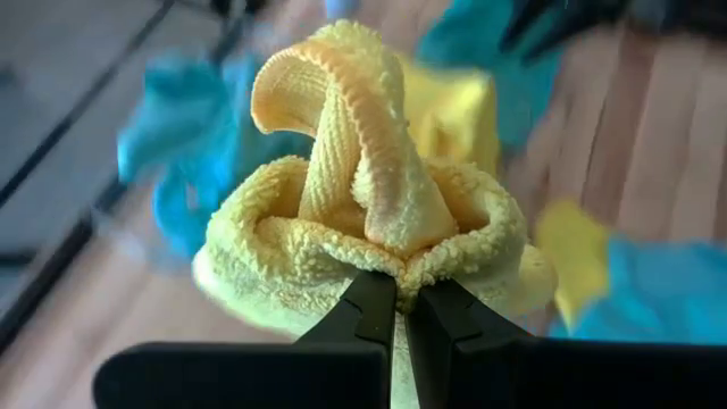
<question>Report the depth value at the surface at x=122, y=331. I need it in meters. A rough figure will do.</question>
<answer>Somewhere near 0.39 m.</answer>
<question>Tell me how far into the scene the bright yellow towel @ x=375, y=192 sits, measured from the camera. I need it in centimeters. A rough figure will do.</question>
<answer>The depth is 9 cm.</answer>
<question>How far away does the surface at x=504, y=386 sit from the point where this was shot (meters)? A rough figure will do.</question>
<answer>0.04 m, roughly.</answer>
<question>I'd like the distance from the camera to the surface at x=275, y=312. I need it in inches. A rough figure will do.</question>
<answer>Roughly 4 in from the viewpoint.</answer>
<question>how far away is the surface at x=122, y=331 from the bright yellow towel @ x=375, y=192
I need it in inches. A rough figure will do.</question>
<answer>16 in</answer>
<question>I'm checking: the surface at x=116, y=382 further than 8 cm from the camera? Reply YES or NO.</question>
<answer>NO</answer>
